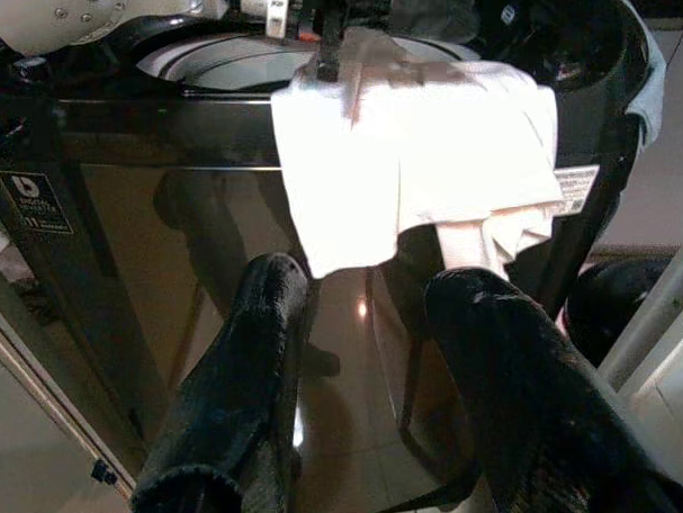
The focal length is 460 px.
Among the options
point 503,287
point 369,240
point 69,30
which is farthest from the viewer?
point 369,240

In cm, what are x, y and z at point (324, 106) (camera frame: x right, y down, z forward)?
(-1.2, -10.3, 30.9)

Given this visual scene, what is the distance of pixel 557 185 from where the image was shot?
0.995 feet

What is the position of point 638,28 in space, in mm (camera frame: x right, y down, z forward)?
(222, -170, 340)

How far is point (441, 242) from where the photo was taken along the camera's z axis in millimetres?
332

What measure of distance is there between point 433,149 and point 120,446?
2.025 ft

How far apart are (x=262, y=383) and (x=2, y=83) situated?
384 millimetres

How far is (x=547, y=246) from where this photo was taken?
40.2 centimetres

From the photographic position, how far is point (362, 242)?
325 mm

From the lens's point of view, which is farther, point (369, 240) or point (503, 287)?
point (369, 240)

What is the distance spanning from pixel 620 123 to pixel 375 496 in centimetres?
64.1

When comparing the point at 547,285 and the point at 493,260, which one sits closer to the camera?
the point at 493,260

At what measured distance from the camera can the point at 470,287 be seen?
8.8cm

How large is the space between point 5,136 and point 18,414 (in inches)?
12.88

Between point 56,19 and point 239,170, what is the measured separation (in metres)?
0.141

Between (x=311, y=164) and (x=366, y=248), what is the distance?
0.230ft

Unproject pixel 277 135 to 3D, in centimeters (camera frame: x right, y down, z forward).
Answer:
(-4.5, -8.4, 31.4)

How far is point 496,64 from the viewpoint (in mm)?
334

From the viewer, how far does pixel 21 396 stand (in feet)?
1.643

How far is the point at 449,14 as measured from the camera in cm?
28.3

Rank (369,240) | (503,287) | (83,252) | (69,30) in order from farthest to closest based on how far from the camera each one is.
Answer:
(83,252) > (369,240) > (69,30) > (503,287)

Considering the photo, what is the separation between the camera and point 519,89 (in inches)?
12.31

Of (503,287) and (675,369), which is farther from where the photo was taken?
(675,369)
